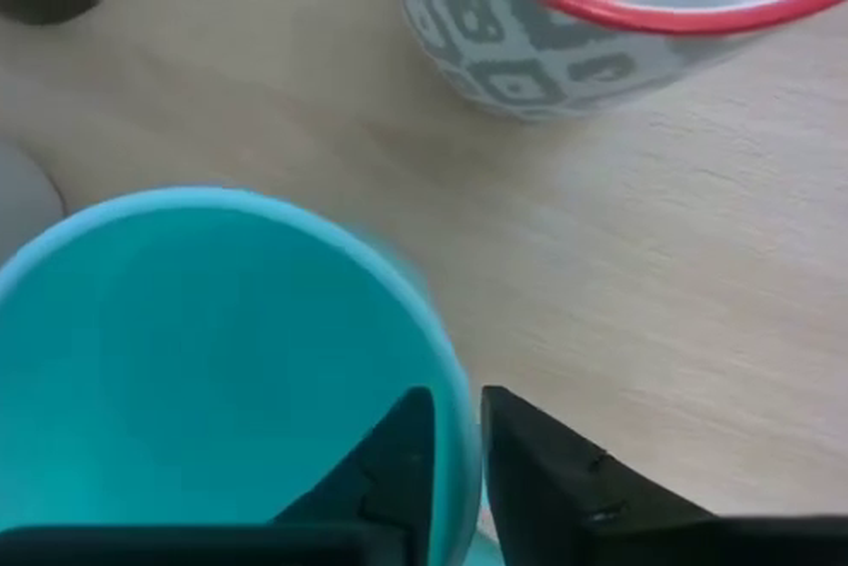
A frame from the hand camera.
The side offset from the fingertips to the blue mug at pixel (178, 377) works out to 0.069m left.
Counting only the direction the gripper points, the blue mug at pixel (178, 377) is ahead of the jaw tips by 0.033m.
